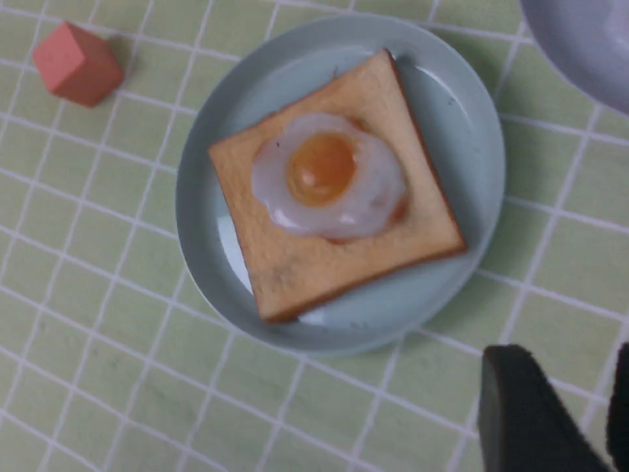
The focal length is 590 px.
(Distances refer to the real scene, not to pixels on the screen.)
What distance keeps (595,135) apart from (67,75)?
1.007 ft

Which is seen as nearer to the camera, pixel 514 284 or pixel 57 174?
pixel 514 284

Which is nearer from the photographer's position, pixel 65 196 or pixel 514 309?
pixel 514 309

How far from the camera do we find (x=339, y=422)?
31.9 centimetres

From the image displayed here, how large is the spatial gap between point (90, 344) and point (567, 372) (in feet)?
0.943

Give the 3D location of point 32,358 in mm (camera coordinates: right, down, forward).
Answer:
(-191, 83, 408)

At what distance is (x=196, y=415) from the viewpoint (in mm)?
353

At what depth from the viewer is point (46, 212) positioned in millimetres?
420

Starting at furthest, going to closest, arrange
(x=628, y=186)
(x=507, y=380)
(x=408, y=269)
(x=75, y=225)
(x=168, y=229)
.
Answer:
(x=75, y=225) > (x=168, y=229) > (x=408, y=269) > (x=628, y=186) > (x=507, y=380)

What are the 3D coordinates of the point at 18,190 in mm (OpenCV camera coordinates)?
(-211, -32, 433)

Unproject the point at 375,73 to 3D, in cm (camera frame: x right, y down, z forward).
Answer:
(3.1, -8.4, 30.8)

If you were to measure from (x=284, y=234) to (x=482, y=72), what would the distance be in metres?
0.133

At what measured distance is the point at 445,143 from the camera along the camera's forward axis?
1.005ft

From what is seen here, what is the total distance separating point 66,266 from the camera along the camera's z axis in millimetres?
407

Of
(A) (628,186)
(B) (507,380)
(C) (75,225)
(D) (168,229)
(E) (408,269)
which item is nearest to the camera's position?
(B) (507,380)

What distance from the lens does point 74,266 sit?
40.4 centimetres

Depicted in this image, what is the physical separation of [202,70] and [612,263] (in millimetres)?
261

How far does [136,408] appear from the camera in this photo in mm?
370

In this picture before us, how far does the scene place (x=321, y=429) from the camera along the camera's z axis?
1.058 feet

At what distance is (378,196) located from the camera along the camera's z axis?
0.968ft

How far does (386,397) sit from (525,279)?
0.308ft

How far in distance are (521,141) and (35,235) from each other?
1.069 feet

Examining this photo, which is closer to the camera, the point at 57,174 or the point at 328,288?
the point at 328,288
